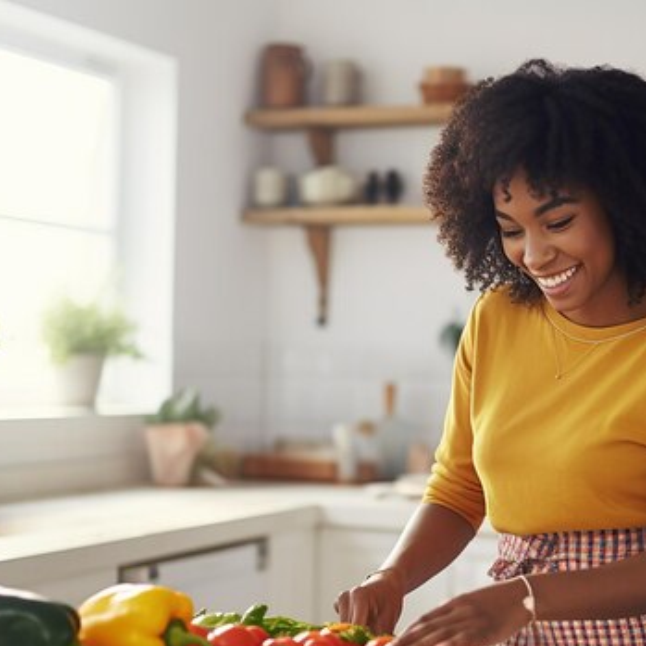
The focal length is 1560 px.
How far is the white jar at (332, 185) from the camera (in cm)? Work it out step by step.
Endpoints: (298, 187), (360, 184)
Actual size: about 17.7 cm
Size in pixels = sqrt((360 - 298)^2 + (187 - 184)^2) = 62 px
Depth = focal length * actual size / size in pixels = 1560 * 17.7 / 62 = 445.4 cm
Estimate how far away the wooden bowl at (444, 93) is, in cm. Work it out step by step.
Endpoints: (419, 89), (469, 89)
Actual size: about 13.8 cm
Size in pixels = 469 - 419 = 50 px
Depth = focal length * actual size / size in pixels = 1560 * 13.8 / 50 = 430.6 cm
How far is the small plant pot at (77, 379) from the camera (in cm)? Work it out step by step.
Endpoints: (81, 354), (81, 409)
Actual size: about 14.1 cm
Size in pixels = 409 - 354 = 55 px
Depth = focal length * actual size / size in pixels = 1560 * 14.1 / 55 = 399.9 cm
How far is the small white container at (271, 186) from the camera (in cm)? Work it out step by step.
Endpoints: (269, 166), (269, 208)
Actual size: about 12.2 cm
Size in pixels = 208 - 166 = 42 px
Depth = focal length * actual size / size in pixels = 1560 * 12.2 / 42 = 453.1 cm
